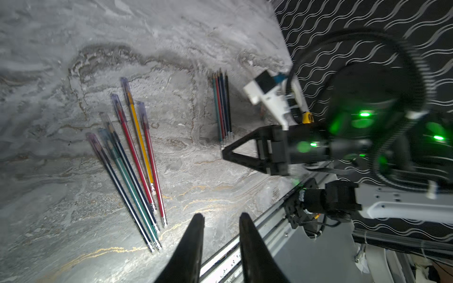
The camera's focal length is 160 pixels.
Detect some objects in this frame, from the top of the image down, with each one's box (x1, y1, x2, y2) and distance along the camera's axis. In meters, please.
yellow pencil: [121, 77, 156, 211], 0.273 m
red pencil: [111, 94, 156, 211], 0.261 m
red pencil: [138, 102, 168, 227], 0.283 m
black pencil: [100, 112, 161, 250], 0.248 m
teal pencil: [99, 128, 162, 250], 0.242 m
black pencil: [87, 133, 155, 252], 0.233 m

